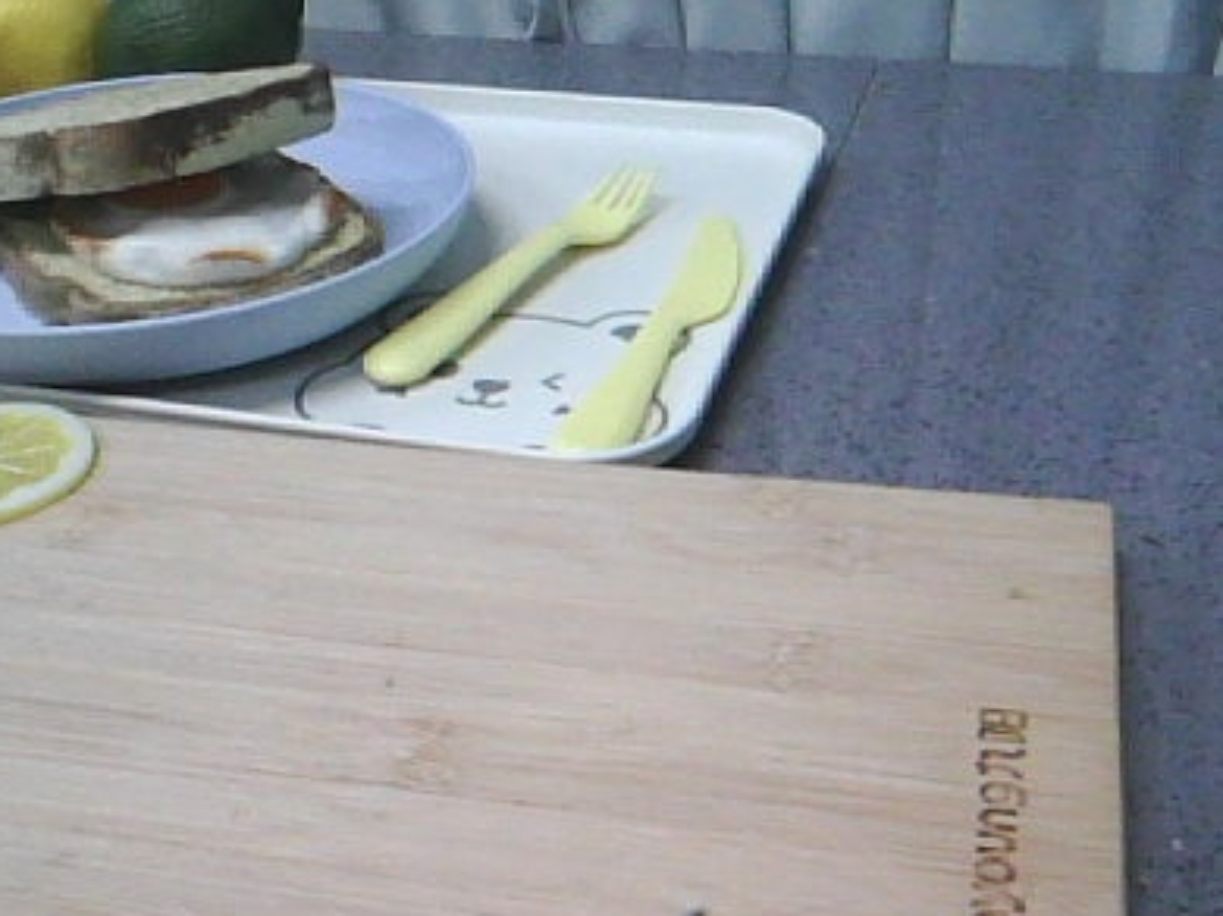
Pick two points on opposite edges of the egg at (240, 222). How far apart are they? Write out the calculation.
True size ≈ 7.5 cm
Endpoints: (82, 256), (327, 204)
Apparent size = √((327 − 82)² + (256 − 204)²) = 250 px
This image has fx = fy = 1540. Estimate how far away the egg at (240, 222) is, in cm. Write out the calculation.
Distance = focal length × true size ÷ apparent size = 1540 × 7.5 ÷ 250 = 46.2 cm
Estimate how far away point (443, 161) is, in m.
0.546
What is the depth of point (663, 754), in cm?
32.1
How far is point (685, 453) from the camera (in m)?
0.442
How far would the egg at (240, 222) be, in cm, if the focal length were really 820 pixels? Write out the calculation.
Distance = focal length × true size ÷ apparent size = 820 × 7.5 ÷ 250 = 24.6 cm
